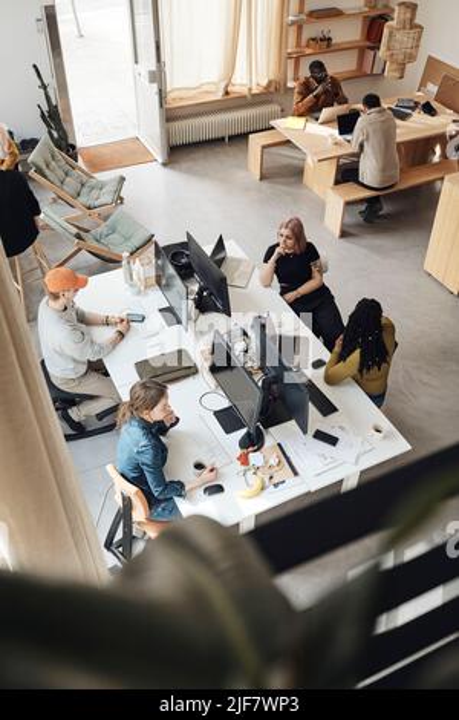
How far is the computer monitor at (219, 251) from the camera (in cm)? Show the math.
Opposite edges: (221, 234), (219, 268)
Physical span across the view ≈ 22.8 cm
Span in pixels = √((221 − 219)² + (268 − 234)²) = 34 px
Focal length ≈ 680 px
Depth = focal length × physical span / span in pixels = 680 × 22.8 / 34 = 456.0 cm
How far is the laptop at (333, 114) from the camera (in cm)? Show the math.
Opposite edges: (317, 122), (349, 104)
Physical span across the view ≈ 36.3 cm
Span in pixels = √((349 − 317)² + (122 − 104)²) = 37 px
Depth = focal length × physical span / span in pixels = 680 × 36.3 / 37 = 667.1 cm
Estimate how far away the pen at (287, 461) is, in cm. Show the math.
Opposite edges: (278, 442), (297, 476)
Physical span across the view ≈ 19.0 cm
Span in pixels = √((297 − 278)² + (476 − 442)²) = 39 px
Depth = focal length × physical span / span in pixels = 680 × 19.0 / 39 = 331.3 cm
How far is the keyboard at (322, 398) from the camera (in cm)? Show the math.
Opposite edges: (307, 382), (335, 413)
Physical span across the view ≈ 22.4 cm
Span in pixels = √((335 − 307)² + (413 − 382)²) = 42 px
Depth = focal length × physical span / span in pixels = 680 × 22.4 / 42 = 362.7 cm
